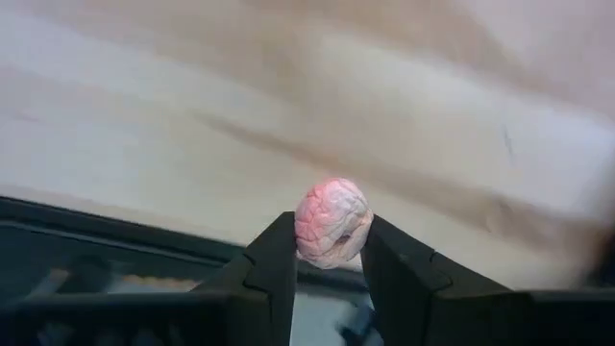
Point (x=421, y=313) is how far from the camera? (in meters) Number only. 0.064
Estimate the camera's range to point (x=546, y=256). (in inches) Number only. 6.1
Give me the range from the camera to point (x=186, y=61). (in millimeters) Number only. 109
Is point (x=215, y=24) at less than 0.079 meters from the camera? nope
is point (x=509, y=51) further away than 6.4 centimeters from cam yep
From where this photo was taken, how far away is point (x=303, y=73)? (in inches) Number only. 4.5
